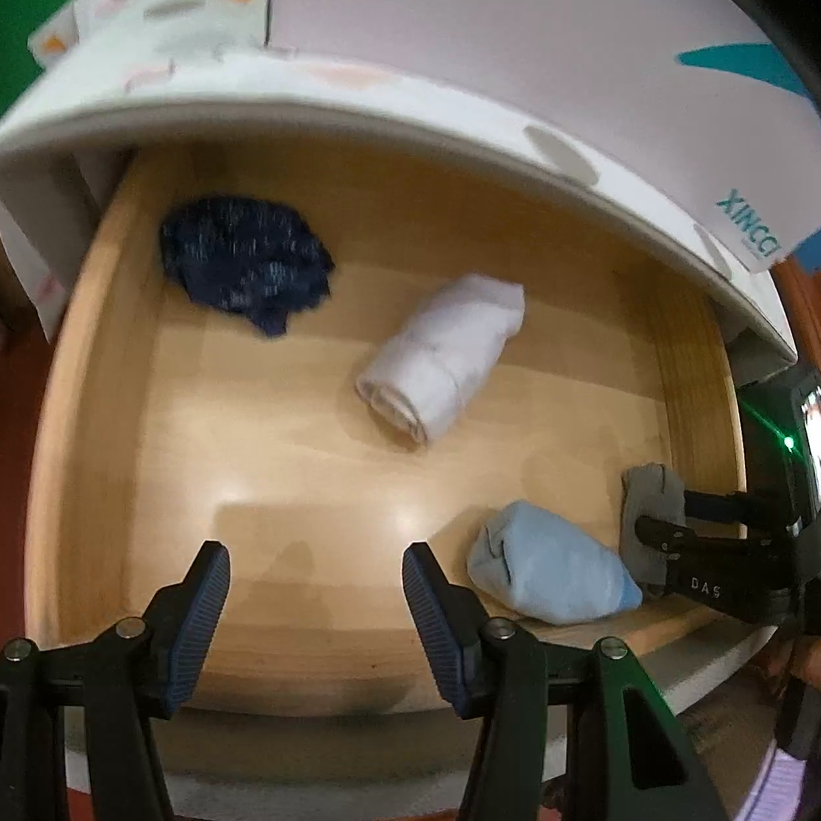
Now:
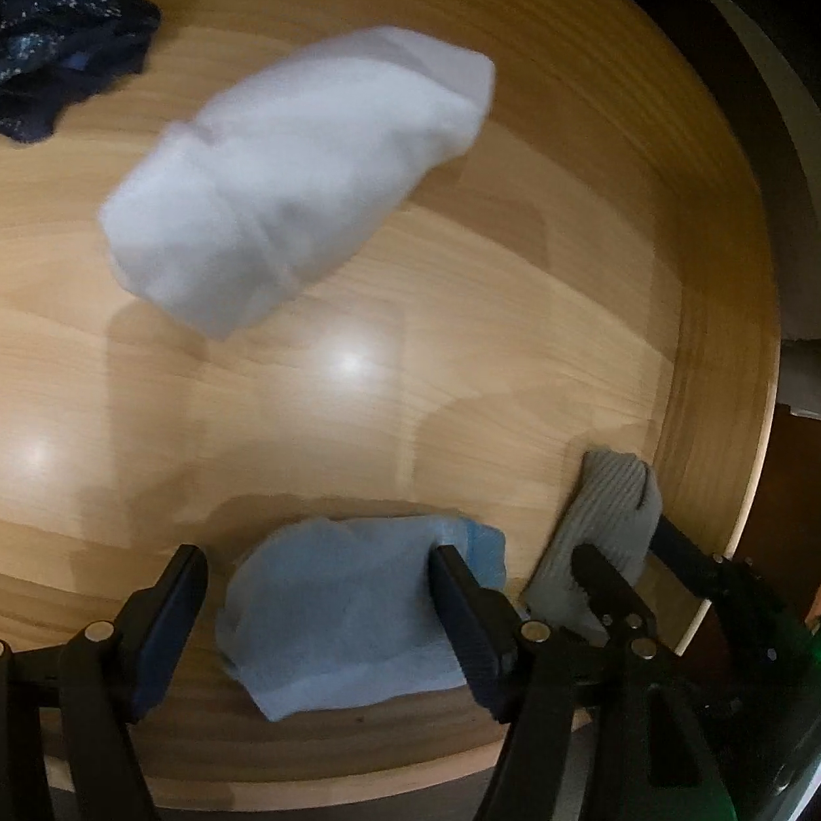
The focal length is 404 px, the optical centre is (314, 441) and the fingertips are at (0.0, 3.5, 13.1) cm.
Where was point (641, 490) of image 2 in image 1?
[662, 481]
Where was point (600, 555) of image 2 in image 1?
[657, 520]
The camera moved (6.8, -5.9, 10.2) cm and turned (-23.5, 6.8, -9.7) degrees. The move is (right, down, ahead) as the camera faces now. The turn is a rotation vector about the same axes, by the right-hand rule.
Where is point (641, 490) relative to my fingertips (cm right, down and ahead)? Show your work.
Match in image 1: (662, 481)
Lens distortion: too large to triangulate
Depth ≈ 14.3 cm
Right of the camera ≈ 15.4 cm
Down from the camera ≈ 2.3 cm
From the fingertips = (right, down, depth) - fingertips = (15.4, 2.3, 14.3) - (0.0, 3.5, 13.1) = (15.4, -1.2, 1.2) cm
Between the fingers? no
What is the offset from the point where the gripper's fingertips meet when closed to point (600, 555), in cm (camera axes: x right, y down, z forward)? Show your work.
Match in image 1: (657, 520)
Lens distortion: too large to triangulate
Depth ≈ 14.4 cm
Right of the camera ≈ 12.9 cm
Down from the camera ≈ 5.2 cm
From the fingertips = (right, down, depth) - fingertips = (12.9, 5.2, 14.4) - (0.0, 3.5, 13.1) = (12.9, 1.7, 1.3) cm
Between the fingers? no
